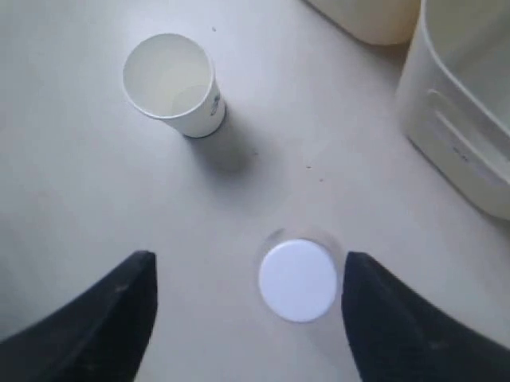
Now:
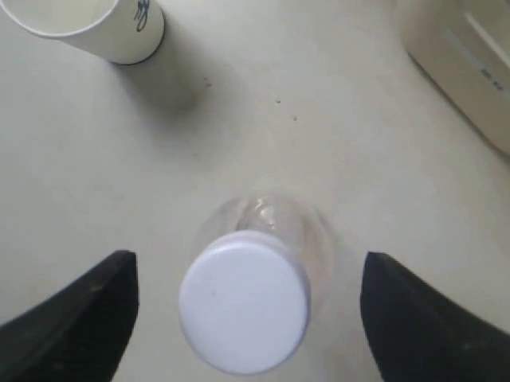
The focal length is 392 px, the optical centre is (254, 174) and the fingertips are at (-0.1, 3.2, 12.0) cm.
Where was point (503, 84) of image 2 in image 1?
[468, 157]
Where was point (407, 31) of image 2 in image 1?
[403, 119]
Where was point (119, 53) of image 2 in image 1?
[194, 130]
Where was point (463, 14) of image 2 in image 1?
[434, 111]
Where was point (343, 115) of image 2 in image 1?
[357, 178]
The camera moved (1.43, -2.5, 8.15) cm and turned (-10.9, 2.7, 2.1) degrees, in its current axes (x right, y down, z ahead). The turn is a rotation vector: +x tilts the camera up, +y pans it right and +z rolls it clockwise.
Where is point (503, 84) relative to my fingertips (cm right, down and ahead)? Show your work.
Same point in image 1: (468, 157)
Lens distortion: small
With the camera's turn undone = (468, 157) rotated by (10.9, -2.7, -2.1) degrees = (448, 74)
Disparity in x = 448 − 503 = -55 px
Pixels from centre = 448 − 254 = 194 px
Depth = (focal length × move right − pixels from centre × move ahead) / disparity = (392 × 1.43 − 194 × 8.15) / (-55) = (560.56 − 1581.1) / (-55) = -1020.54 / (-55) = 18.6 cm
Right of the camera ≈ 11.7 cm
Down from the camera ≈ -4.2 cm
From the fingertips = (right, down, depth) − fingertips = (11.7, -4.2, 18.6) − (-0.1, 3.2, 12.0) = (11.8, -7.4, 6.6) cm
Would closing now pinch that exact spot? no
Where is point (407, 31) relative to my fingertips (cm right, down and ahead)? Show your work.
Same point in image 1: (403, 119)
Lens distortion: small
With the camera's turn undone = (403, 119) rotated by (10.9, -2.7, -2.1) degrees = (385, 36)
Disparity in x = 385 − 407 = -22 px
Pixels from centre = 385 − 254 = 131 px
Depth = (focal length × move right − pixels from centre × move ahead) / disparity = (392 × 1.43 − 131 × 8.15) / (-22) = (560.56 − 1067.65) / (-22) = -507.09 / (-22) = 23.0 cm
Right of the camera = (x − centre x) × depth / focal length = (407 − 254) × 23.0 / 392 = 9.0 cm
Down from the camera = (y − centre y) × depth / focal length = (31 − 174) × 23.0 / 392 = -8.4 cm
From the fingertips = (right, down, depth) − fingertips = (9.0, -8.4, 23.0) − (-0.1, 3.2, 12.0) = (9.1, -11.6, 11.0) cm
Would closing now pinch that exact spot? no
